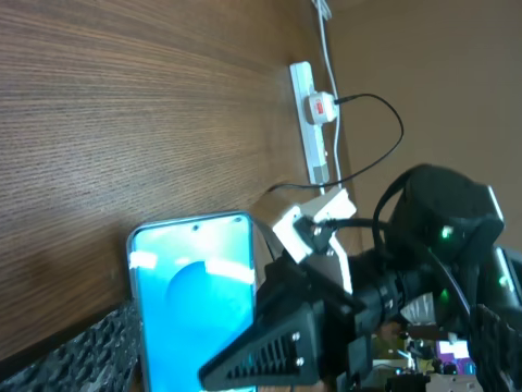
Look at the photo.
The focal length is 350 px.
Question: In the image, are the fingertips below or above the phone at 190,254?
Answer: below

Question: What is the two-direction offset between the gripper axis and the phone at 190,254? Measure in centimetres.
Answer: left 6.6 centimetres / down 4.3 centimetres

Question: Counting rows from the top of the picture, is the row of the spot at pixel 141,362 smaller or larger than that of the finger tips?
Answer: larger

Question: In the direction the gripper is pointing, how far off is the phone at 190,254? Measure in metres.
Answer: 0.092 metres

